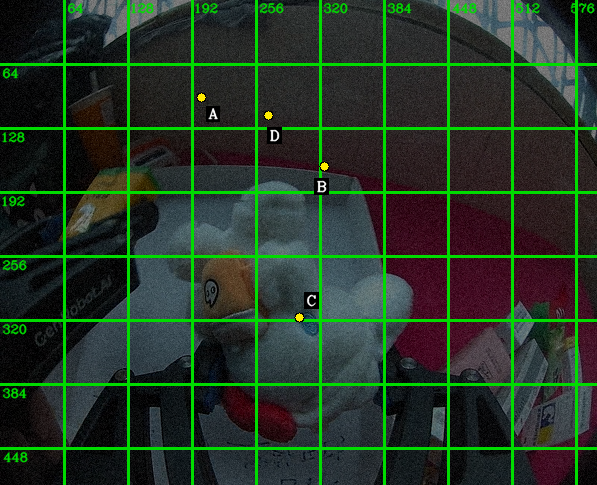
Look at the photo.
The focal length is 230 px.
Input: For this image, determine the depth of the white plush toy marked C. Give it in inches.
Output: 2.8
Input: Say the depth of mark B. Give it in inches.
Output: 13.1
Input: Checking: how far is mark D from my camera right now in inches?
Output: 11.4
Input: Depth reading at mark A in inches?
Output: 10.8
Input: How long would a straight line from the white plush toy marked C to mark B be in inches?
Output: 12.2
